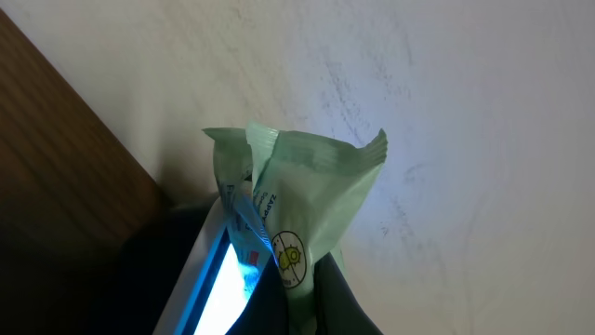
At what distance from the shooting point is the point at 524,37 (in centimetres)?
15.0

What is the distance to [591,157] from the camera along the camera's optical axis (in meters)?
0.178

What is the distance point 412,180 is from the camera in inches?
7.72

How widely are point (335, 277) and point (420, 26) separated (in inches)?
5.36

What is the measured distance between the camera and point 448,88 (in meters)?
0.165

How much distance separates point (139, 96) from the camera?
184 mm

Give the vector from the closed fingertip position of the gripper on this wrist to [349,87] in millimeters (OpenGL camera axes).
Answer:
(31, 79, -75)

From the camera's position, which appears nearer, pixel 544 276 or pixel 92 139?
pixel 92 139

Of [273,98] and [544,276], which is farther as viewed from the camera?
[544,276]

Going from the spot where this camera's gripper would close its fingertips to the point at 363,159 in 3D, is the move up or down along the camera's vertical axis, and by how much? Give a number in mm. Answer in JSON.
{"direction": "up", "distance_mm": 37}

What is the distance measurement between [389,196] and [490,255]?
96mm

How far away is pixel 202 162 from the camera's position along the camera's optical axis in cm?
20.5

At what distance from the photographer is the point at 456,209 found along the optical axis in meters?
0.205

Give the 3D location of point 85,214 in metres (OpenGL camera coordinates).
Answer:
(-0.114, -0.026, -0.163)

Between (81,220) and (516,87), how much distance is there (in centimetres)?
24.5

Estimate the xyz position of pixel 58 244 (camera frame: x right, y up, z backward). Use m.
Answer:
(-0.116, -0.038, -0.146)

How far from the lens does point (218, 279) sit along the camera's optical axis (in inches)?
4.70

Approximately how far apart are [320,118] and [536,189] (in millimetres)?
147

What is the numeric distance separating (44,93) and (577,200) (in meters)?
0.330

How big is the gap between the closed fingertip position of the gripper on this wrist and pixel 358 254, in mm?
151

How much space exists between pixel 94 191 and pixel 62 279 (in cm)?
5.0

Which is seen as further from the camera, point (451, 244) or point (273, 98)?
point (451, 244)

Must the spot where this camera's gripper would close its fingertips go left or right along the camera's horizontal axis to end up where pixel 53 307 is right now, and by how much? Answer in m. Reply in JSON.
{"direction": "left", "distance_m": 0.110}

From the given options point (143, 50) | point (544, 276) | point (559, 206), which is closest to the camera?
point (143, 50)

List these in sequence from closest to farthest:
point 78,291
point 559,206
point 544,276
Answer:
point 78,291 → point 559,206 → point 544,276

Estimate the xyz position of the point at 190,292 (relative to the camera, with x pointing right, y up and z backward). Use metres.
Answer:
(-0.039, -0.047, -0.111)

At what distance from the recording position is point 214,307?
117 millimetres
